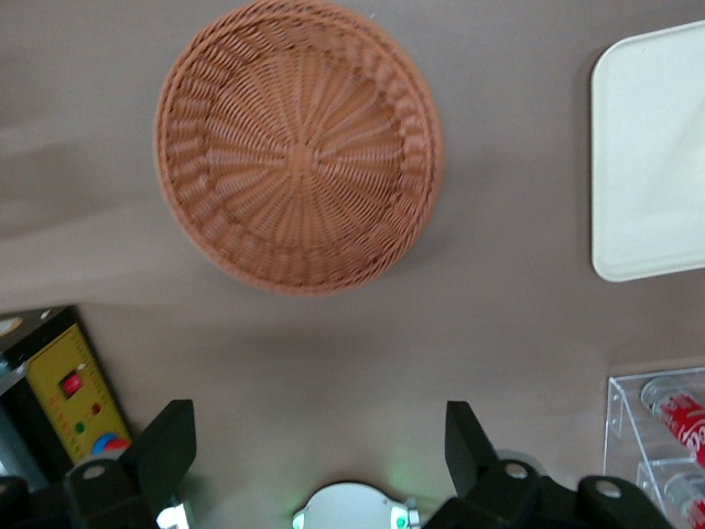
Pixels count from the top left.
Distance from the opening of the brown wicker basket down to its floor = 0.05 m
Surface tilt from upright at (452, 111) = 90°
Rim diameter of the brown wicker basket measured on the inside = 0.27 m
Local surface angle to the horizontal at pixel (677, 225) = 0°
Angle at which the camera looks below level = 68°
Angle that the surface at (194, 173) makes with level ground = 54°
